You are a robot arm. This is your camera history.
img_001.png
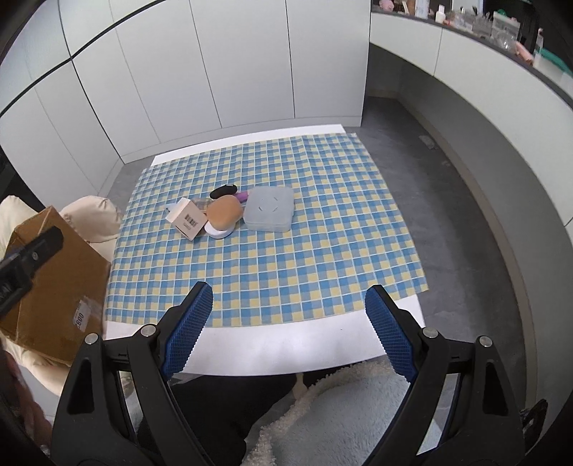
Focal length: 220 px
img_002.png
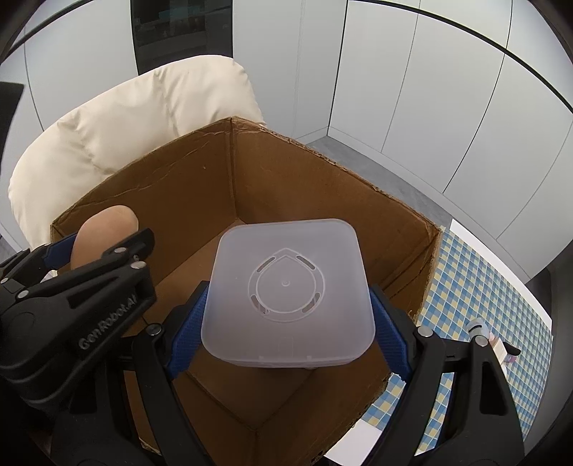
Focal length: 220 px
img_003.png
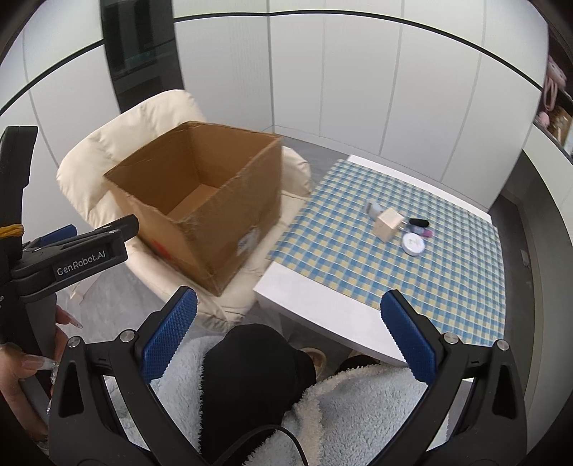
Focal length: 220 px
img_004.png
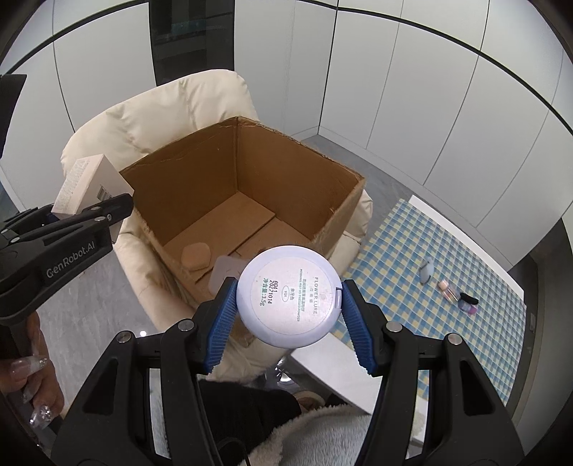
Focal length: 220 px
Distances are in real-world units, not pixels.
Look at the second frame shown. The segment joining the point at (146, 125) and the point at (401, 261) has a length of 433 mm.
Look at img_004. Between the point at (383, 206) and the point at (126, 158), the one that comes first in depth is the point at (126, 158).
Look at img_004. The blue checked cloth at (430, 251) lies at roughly 456 mm from the camera.
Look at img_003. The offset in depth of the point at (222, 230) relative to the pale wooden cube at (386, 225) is -76 mm.
